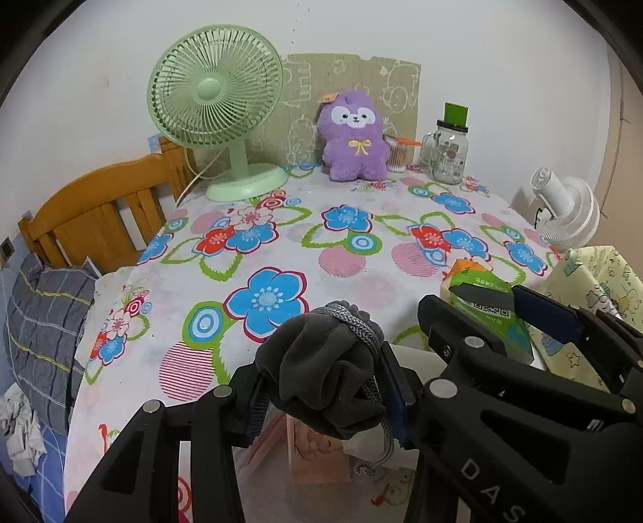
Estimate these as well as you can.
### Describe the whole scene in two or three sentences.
A black gripper reaches over a table covered with a colorful floral cloth, with a bunched dark grey fabric item and its cord between the jaws. On the table are a green fan, a purple plush toy, a glass jar with a handle, a small white fan and a green packet. A wooden chair stands to the left, with a dark striped cushion or cloth nearby.

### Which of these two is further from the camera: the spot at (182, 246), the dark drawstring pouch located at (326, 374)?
The spot at (182, 246) is farther.

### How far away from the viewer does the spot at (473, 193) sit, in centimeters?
44.3 cm.

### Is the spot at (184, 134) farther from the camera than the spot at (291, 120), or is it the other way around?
The spot at (291, 120).

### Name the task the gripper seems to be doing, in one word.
Grasping

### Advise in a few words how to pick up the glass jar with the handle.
Grip its handle gently, keeping it upright.

